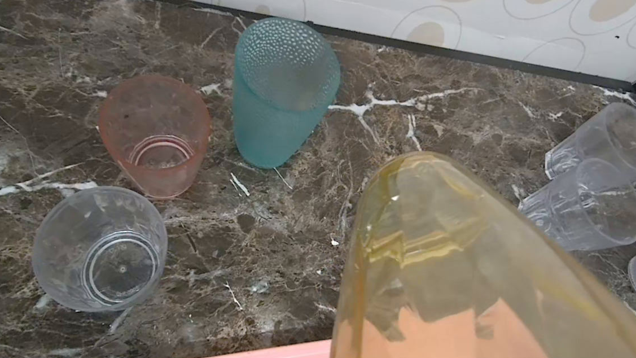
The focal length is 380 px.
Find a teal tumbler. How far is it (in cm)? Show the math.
Position in the image: (265, 120)
Edges: (233, 90), (334, 97)
Size in pixels = √((334 − 233)² + (97 − 90)²) = 101 px
Physical size ≈ 7.4 cm
Distance from the camera = focal length × physical size ÷ size in pixels = 380 × 7.4 ÷ 101 = 27.8 cm
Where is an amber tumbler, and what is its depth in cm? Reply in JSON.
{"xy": [163, 148], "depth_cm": 34.6}
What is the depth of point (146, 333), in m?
0.294
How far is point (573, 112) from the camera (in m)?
0.545
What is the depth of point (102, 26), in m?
0.371
